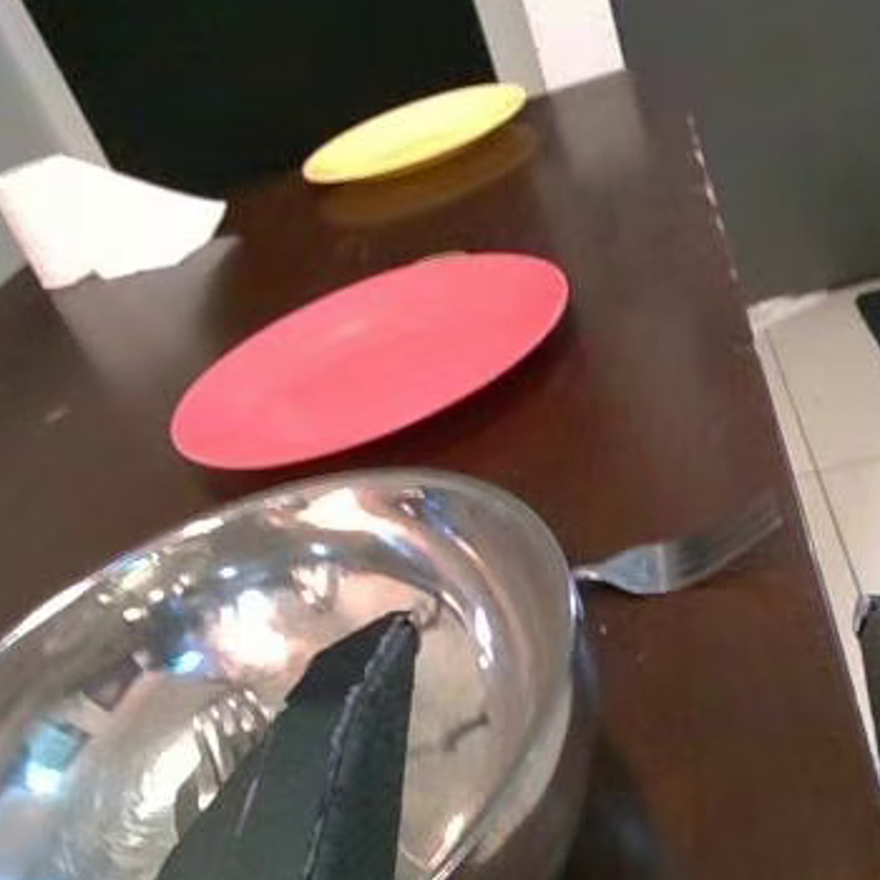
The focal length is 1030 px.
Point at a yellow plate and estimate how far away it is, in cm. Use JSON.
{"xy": [421, 132], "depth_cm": 94.2}
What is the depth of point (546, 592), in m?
0.217
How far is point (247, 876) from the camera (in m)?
0.068
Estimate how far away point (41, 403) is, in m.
0.662
